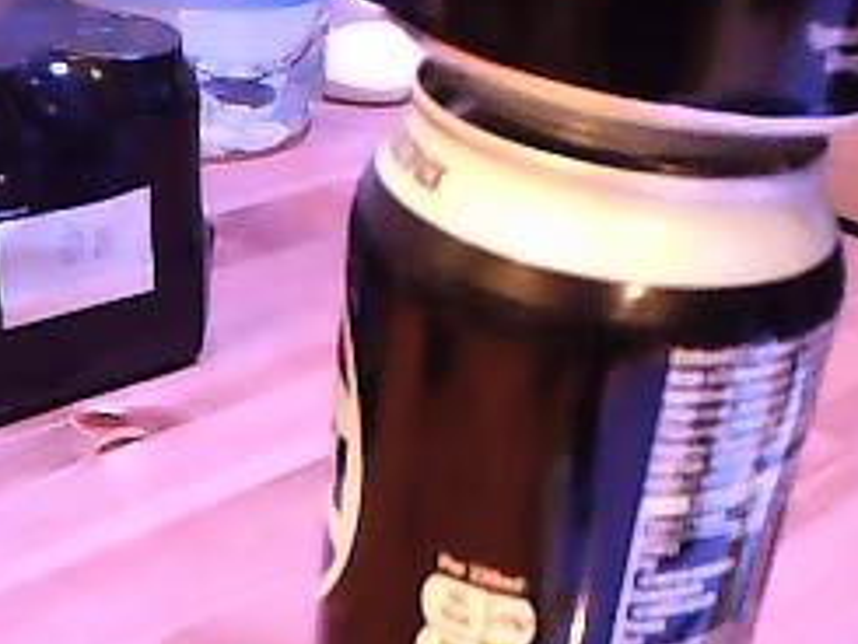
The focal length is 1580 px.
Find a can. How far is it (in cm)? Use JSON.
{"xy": [590, 316], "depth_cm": 17.8}
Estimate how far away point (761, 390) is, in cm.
19.1
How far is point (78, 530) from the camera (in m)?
0.501
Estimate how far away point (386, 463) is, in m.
0.201
